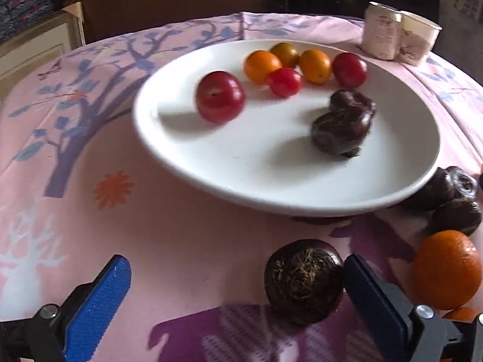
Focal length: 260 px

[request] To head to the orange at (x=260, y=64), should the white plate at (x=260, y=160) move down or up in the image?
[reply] Up.
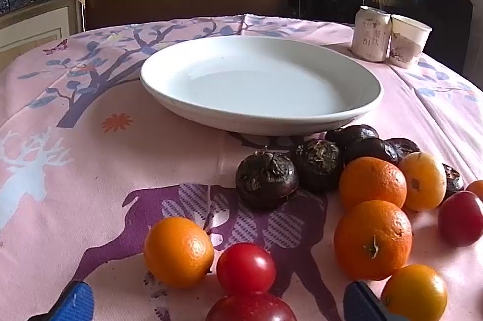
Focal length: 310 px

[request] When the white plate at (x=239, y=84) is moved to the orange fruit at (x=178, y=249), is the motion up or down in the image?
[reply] Down.
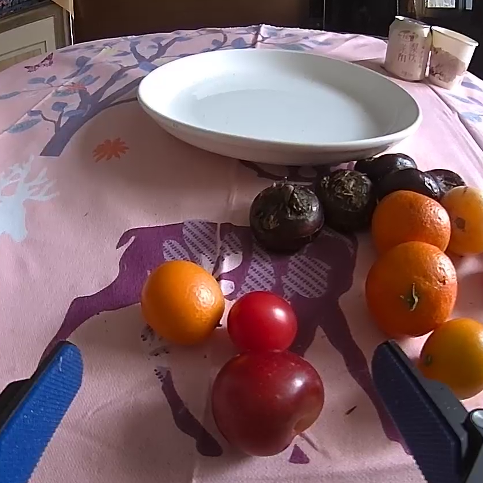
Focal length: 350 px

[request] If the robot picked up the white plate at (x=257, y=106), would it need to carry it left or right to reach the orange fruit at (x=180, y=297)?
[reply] Left.
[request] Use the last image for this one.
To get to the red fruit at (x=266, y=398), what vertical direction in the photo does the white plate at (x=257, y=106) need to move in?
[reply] Down.
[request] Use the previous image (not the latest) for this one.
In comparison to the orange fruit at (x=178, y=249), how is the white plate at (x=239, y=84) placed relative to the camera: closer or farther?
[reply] Farther.
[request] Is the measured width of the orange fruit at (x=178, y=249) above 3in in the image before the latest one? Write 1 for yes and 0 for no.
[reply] 0
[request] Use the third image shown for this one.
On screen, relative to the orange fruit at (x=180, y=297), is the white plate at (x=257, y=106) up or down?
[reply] Up.
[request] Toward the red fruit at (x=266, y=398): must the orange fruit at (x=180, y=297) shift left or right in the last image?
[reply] Right.
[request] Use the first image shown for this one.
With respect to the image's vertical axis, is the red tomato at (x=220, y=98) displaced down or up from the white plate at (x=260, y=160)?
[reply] Up.
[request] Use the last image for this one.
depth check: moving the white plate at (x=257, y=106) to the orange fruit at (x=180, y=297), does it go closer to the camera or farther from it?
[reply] Closer.
